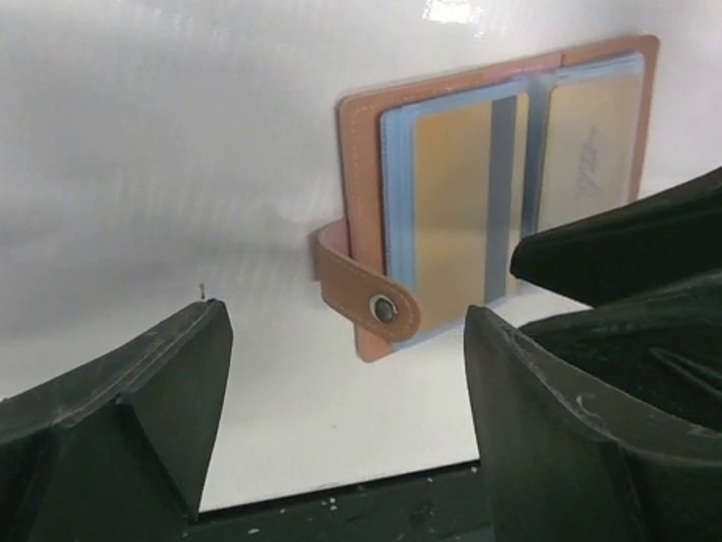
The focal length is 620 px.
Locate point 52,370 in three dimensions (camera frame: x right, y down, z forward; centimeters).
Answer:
(-9.0, 2.9, 17.9)

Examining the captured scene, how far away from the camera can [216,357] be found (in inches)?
5.50

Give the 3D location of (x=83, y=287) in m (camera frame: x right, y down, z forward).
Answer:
(-0.079, 0.005, 0.174)

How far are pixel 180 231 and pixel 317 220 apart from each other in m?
0.046

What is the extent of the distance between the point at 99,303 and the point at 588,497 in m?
0.151

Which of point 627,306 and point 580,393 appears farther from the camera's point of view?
point 627,306

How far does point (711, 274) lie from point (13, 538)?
14.8cm

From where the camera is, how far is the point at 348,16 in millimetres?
184

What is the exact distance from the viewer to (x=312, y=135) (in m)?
0.193

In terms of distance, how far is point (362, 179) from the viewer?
209 millimetres

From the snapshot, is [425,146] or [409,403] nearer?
[425,146]

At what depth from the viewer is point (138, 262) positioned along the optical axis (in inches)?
7.07

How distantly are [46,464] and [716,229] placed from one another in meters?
0.189

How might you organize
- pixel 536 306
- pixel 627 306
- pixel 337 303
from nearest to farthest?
pixel 627 306 < pixel 337 303 < pixel 536 306

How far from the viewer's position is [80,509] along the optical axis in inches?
2.95

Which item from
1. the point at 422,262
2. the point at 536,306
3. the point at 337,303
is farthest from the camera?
the point at 536,306

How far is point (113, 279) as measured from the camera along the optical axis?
178 mm

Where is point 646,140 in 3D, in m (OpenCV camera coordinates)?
(0.134, -0.061, 0.283)

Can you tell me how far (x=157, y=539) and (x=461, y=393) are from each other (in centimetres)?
20.0

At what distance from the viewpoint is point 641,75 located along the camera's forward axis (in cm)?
26.5

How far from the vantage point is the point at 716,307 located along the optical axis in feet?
0.451

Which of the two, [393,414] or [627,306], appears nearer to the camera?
[627,306]

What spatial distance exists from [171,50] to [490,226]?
0.138 metres
